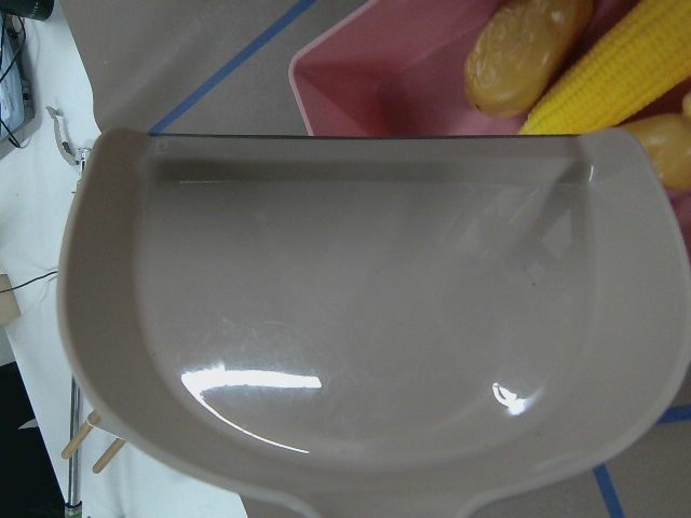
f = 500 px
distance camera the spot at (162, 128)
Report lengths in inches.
Around 22.2 inches.
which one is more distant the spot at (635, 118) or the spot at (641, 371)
The spot at (635, 118) is further.
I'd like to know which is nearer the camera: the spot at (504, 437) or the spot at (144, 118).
Pretty sure it's the spot at (504, 437).
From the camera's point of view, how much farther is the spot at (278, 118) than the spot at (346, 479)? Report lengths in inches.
by 11.6 inches
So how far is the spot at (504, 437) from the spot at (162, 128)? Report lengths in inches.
About 19.9 inches, straight-line.
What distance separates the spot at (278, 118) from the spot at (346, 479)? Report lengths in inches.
Estimated: 14.6 inches.
